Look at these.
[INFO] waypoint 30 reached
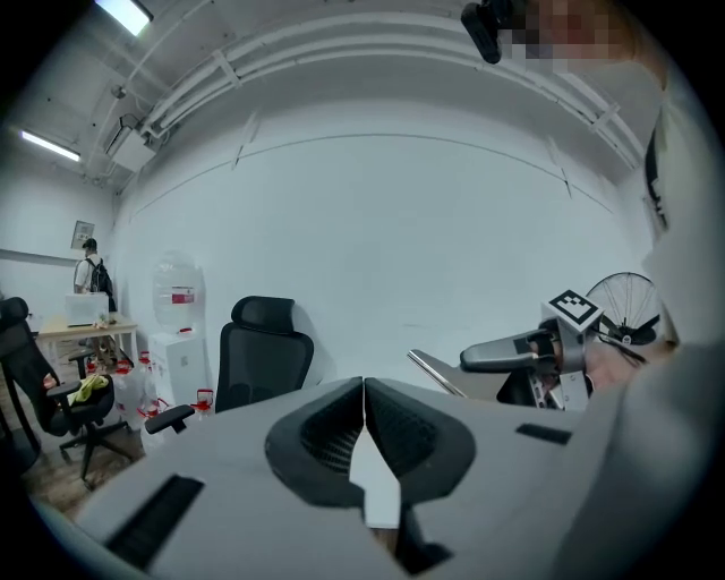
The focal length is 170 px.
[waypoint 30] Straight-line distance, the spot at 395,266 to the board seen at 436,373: 25.5 in.
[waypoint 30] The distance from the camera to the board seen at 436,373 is 7.3 in.
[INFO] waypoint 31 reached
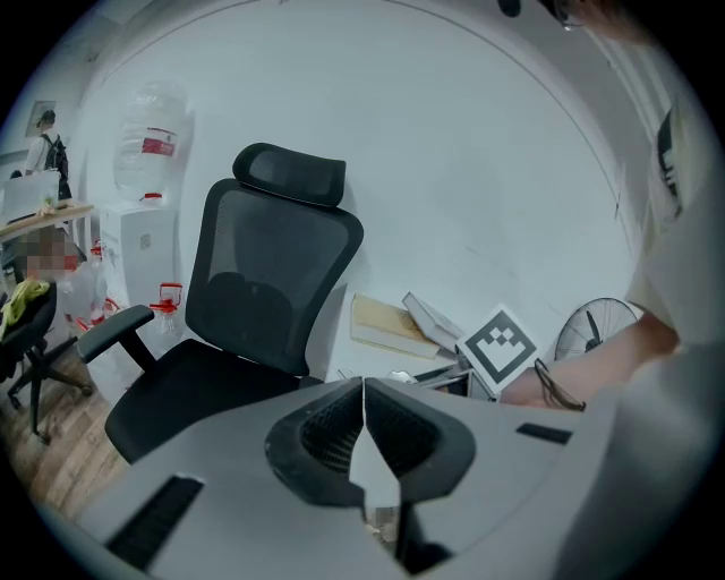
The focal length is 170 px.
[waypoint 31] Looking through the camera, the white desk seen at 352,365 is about 11.7 in away.
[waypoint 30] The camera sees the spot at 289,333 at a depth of 28.5 in.
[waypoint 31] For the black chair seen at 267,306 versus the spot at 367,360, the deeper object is the black chair seen at 267,306.
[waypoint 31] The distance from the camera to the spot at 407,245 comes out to 24.3 in.
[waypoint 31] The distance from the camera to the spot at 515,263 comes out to 24.9 in.
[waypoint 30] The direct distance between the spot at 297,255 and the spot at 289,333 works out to 15.7 in.
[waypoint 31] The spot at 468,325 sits 29.5 in from the camera.
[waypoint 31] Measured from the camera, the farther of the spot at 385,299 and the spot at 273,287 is the spot at 385,299.
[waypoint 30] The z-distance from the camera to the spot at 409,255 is 31.0 in.
